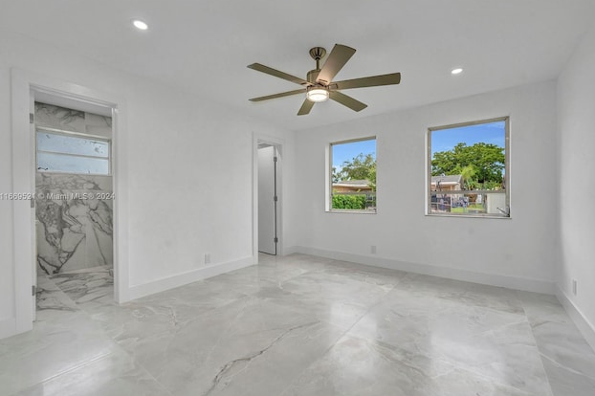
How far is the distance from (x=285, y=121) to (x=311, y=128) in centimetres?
73

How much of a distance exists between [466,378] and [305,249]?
13.2ft

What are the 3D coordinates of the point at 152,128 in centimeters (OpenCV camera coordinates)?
(-184, -88, 339)

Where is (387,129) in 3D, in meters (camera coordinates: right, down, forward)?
(1.56, -1.18, 4.61)

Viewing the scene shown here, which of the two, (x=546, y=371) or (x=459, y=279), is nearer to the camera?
(x=546, y=371)

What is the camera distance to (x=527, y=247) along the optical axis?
3470mm

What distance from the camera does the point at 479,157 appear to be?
12.8 feet

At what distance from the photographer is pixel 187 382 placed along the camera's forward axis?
179 centimetres

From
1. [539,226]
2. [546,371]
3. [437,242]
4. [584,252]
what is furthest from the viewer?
[437,242]

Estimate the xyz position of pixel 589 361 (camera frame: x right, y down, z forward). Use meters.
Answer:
(2.20, 1.23, 2.01)

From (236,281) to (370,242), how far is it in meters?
2.43

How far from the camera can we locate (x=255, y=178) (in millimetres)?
4779

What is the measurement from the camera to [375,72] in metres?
3.03

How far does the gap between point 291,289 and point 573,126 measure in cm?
358

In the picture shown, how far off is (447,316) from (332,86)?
8.46ft

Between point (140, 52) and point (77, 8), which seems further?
point (140, 52)

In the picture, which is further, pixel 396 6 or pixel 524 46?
pixel 524 46

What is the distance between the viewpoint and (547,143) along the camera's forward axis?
3.33 metres

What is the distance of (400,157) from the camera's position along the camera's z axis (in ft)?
14.7

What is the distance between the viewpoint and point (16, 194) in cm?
242

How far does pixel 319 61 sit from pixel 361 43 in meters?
0.44

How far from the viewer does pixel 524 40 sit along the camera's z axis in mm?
2446

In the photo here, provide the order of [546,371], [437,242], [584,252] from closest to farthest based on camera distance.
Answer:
[546,371] → [584,252] → [437,242]
